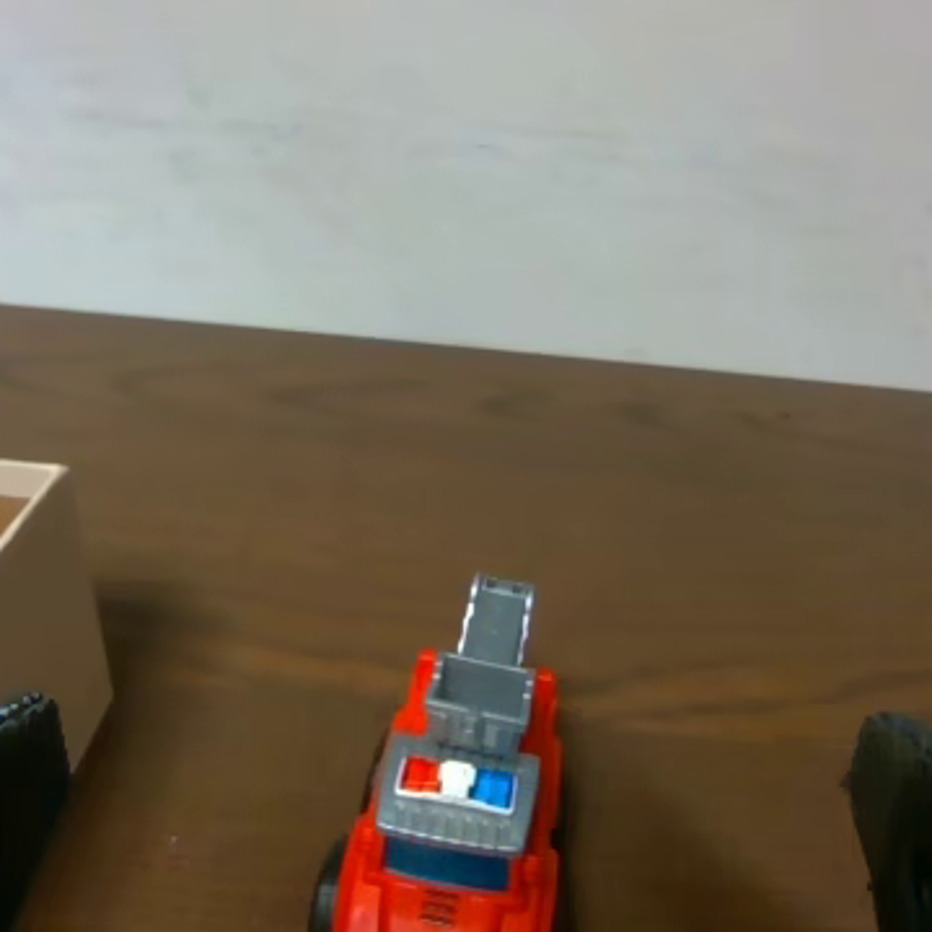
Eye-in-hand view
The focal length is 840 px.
Q: Where does the glossy red toy fire truck at (443, 863) sit laterally compared with the fingertips? I need it in millimetres. Roughly is fine.
A: 2 mm to the left
Q: Looking at this wrist-camera photo, should the end effector go up or down to be pointed right at the glossy red toy fire truck at (443, 863)?
[A] up
[B] down
A: [B] down
Q: Project the fingertip-to-glossy red toy fire truck at (443, 863) vector onto the approach axis: how long is it?
[A] 40 mm
[B] 152 mm
[C] 78 mm
A: [C] 78 mm
